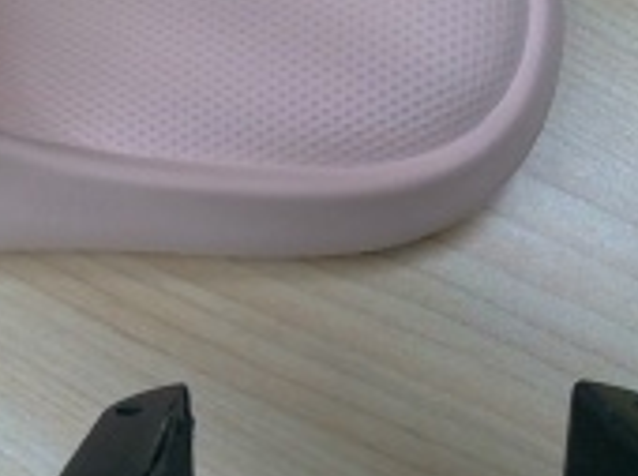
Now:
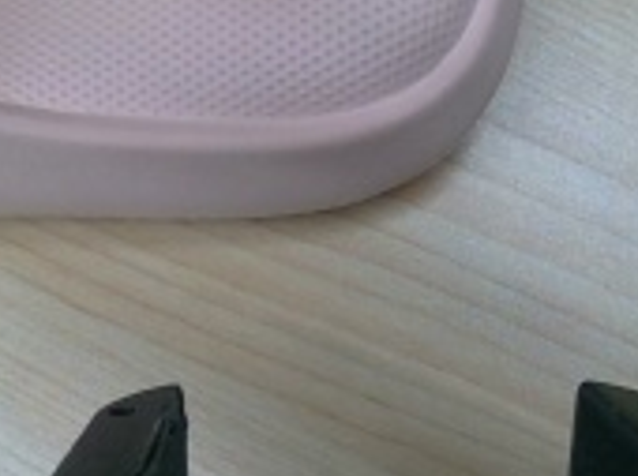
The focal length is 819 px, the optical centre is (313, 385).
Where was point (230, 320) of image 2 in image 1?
[275, 352]
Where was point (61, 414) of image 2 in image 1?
hidden
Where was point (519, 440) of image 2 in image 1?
[547, 473]
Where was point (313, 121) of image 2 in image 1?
[364, 170]
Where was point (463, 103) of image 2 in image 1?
[504, 156]
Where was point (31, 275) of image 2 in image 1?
[86, 305]
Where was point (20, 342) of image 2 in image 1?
[73, 369]
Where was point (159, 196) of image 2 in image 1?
[214, 235]
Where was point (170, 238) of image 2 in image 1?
[219, 273]
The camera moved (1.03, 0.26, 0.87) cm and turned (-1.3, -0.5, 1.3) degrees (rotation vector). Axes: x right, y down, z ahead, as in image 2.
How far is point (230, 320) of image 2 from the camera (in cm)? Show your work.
Match in image 1: (275, 352)
Lens distortion: small
Without the rotation = (275, 352) rotated by (1.3, 0.5, -1.3) degrees = (281, 334)
Disparity in x = 281 − 230 = 51 px
Pixels from centre = 281 − 313 = -32 px
Depth = (focal length × move right − pixels from centre × move ahead) ÷ disparity = (819 × 1.03 − (-32) × 0.87) ÷ 51 = (843.57 − (-27.84)) ÷ 51 = 871.41 ÷ 51 = 17.1 cm
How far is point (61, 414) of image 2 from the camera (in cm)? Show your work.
Match in image 1: hidden, so can't triangulate
Estimated depth ≈ 17.0 cm
